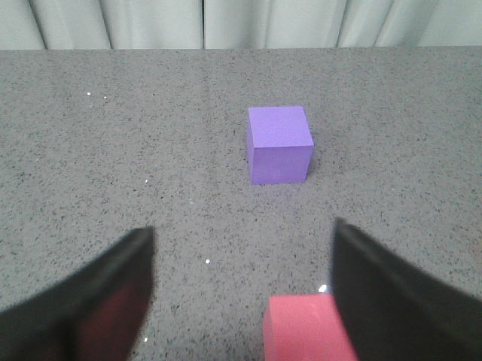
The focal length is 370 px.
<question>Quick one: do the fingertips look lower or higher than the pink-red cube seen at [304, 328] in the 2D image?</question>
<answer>Higher.</answer>
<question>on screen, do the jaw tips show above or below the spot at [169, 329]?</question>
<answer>Above.</answer>
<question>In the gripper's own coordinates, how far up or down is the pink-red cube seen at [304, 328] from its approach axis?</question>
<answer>Down by 12.1 centimetres.</answer>
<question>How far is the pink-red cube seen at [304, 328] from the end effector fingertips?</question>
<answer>Roughly 16.4 centimetres.</answer>
